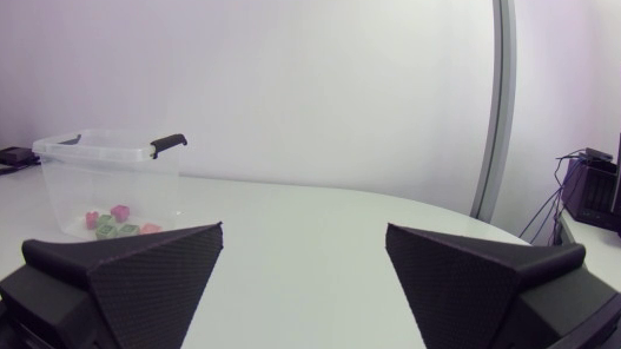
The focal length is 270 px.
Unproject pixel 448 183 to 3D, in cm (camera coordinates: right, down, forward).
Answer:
(48.7, 3.5, 86.0)

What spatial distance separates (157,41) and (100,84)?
262mm

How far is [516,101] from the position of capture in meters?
0.844

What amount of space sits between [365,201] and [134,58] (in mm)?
836

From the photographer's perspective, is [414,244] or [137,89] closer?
[414,244]

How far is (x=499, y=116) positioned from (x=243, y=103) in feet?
2.325

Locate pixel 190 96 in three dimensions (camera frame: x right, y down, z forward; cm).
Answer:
(-35.5, -22.9, 71.2)

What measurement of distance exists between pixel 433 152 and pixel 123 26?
3.672ft

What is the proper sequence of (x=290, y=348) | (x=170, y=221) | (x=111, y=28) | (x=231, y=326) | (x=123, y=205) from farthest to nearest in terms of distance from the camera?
(x=111, y=28) → (x=170, y=221) → (x=123, y=205) → (x=231, y=326) → (x=290, y=348)

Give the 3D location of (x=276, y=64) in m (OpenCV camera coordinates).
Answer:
(-0.097, -0.311, 0.710)

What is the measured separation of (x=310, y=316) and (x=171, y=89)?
0.719m

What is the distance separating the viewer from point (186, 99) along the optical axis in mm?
714

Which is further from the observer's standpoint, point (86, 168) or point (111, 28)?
point (111, 28)

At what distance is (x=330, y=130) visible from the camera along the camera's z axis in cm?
77.6

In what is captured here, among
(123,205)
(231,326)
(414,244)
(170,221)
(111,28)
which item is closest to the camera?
(414,244)

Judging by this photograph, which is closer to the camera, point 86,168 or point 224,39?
point 86,168

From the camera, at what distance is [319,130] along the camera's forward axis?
0.774 metres

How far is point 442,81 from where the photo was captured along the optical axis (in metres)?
0.759

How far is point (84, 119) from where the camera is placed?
2.260ft

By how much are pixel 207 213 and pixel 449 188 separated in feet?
2.576

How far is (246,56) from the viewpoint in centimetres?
69.5

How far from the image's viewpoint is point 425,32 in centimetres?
70.9

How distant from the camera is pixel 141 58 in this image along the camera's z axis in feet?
2.165
